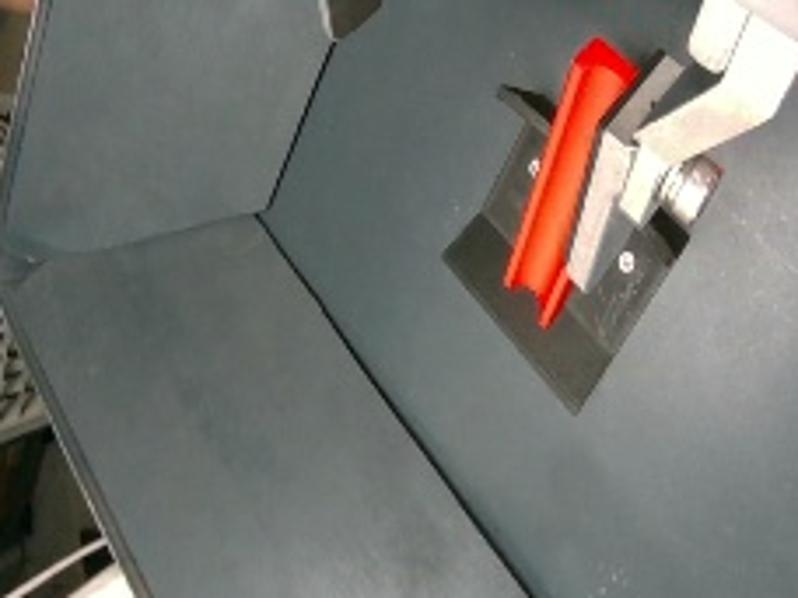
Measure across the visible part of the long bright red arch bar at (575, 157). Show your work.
Real size ≈ 14.5 cm
Endpoints: (534, 291), (610, 47)
Apparent size = √((610 - 534)² + (291 - 47)²) = 256 px
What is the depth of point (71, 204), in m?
0.484
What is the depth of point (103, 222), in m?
0.495
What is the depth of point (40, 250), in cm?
49.7
